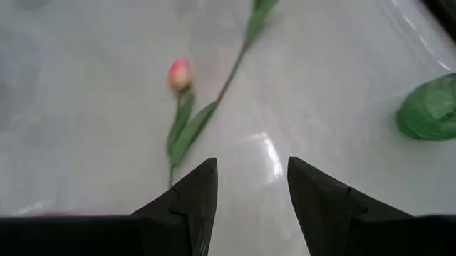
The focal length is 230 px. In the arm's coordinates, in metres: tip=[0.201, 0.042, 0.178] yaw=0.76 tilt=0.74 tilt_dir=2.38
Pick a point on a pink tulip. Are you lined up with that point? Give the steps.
Pink tulip: pixel (179, 74)
Where the gripper would land if lowered vertically: (246, 201)
Offset right in the picture ~ -0.085 m
Offset up in the picture ~ 0.161 m
Picture right, in the arm's axes = (cos(yaw), sin(yaw)) = (cos(0.76), sin(0.76)) = (0.725, 0.689)
Picture up, in the arm's axes = (-sin(yaw), cos(yaw)) = (-0.689, 0.725)
Move = offset right * picture right + offset up * picture up = -0.085 * (0.725, 0.689) + 0.161 * (-0.689, 0.725) = (-0.173, 0.058) m
New position = tip + move = (0.201, 0.042) + (-0.173, 0.058) = (0.028, 0.100) m
Length of the move = sqrt((-0.173)**2 + 0.058**2) = 0.182 m
Lined up (within 0.02 m)? 0.182 >= 0.02, so no
